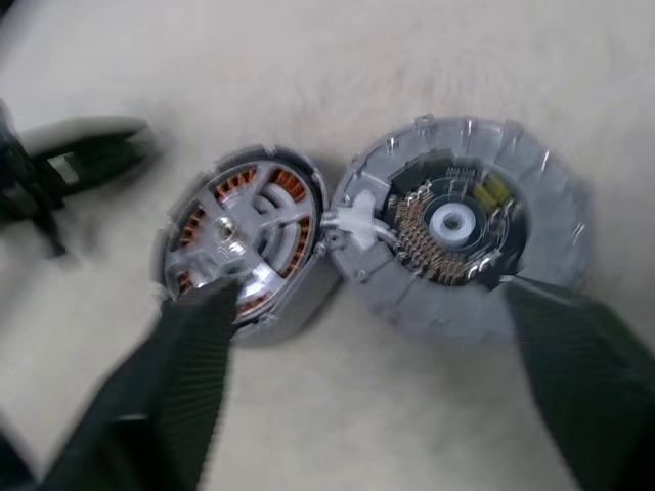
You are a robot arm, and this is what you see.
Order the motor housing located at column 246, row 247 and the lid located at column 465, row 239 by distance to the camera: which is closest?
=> It looks like the lid is nearer.
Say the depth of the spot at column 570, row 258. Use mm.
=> Maybe 119 millimeters.
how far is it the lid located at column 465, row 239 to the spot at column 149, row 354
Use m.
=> That's roughly 0.105 meters.
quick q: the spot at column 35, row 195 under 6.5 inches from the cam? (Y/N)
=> N
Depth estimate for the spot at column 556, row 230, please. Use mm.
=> It's 123 millimeters away.
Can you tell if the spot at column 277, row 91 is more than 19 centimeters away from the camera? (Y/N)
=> Y
